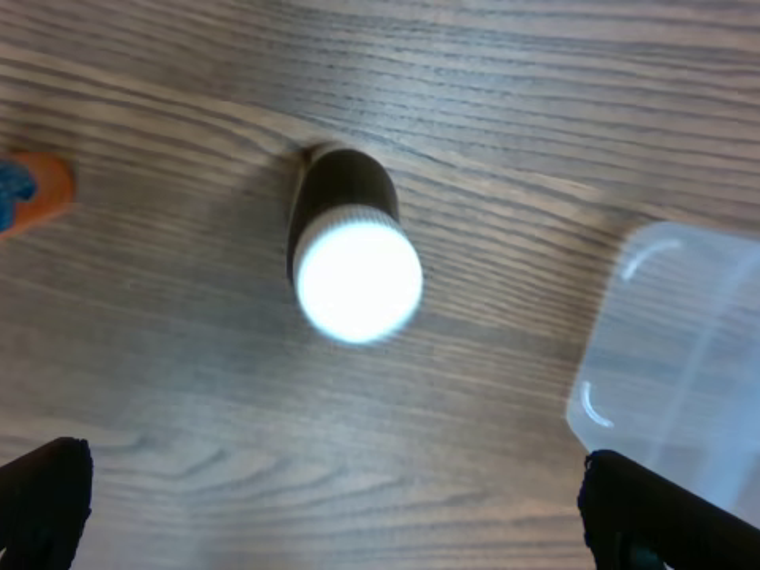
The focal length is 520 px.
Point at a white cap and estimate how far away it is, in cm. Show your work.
Location: (358, 279)
Edges: (343, 206), (370, 341)
Size in the image = √((370 - 343)² + (341 - 206)²) = 138 px
Actual size ≈ 3.2 cm
Distance = focal length · actual size / size in the image = 520 · 3.2 / 138 = 12.1 cm
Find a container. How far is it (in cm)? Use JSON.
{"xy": [706, 387], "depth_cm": 26.3}
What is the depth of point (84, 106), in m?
0.20
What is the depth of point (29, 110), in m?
0.20
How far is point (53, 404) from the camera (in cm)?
24.1
